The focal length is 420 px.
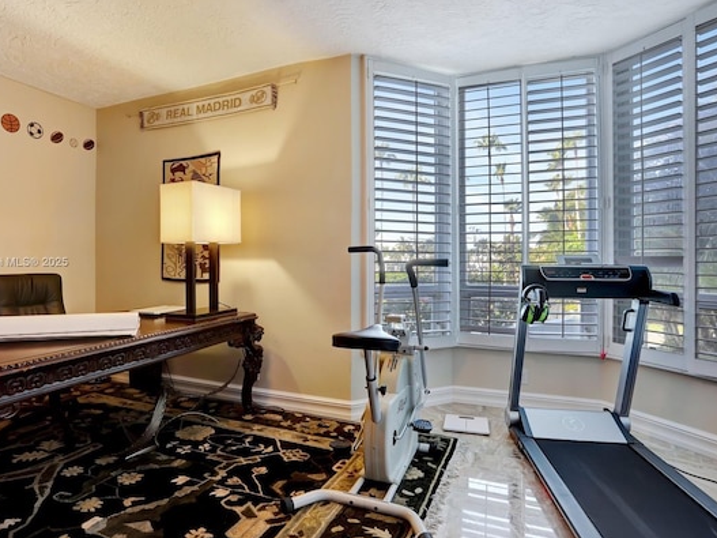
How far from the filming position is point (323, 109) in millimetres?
2818

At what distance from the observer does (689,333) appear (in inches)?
97.9

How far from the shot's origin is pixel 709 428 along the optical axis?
243 centimetres

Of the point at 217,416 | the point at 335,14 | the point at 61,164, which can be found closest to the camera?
the point at 335,14

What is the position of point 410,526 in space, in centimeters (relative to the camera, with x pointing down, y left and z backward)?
(98, -19, -164)

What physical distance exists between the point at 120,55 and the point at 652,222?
3.51m

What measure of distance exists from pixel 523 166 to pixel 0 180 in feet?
12.3

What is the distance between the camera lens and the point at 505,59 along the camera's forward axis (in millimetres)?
2921

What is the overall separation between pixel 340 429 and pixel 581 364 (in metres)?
1.69

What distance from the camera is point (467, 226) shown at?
3126mm

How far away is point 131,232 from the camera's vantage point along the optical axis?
11.3ft

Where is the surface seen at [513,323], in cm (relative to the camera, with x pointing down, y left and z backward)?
(38, -107, -303)

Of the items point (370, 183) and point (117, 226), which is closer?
point (370, 183)

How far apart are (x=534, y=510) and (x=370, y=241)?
1682 mm

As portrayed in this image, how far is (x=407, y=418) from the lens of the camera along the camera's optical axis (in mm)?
2199

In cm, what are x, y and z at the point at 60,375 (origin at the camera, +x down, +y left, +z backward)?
(42, 117, -158)

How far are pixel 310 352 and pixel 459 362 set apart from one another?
3.65 feet

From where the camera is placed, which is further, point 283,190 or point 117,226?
point 117,226

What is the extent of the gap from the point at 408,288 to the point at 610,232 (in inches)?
53.5

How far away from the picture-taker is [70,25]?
2.29 m

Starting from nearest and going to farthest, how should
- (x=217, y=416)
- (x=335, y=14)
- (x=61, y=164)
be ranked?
1. (x=335, y=14)
2. (x=217, y=416)
3. (x=61, y=164)

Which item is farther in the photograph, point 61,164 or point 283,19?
point 61,164

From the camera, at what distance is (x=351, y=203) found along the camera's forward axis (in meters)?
2.77
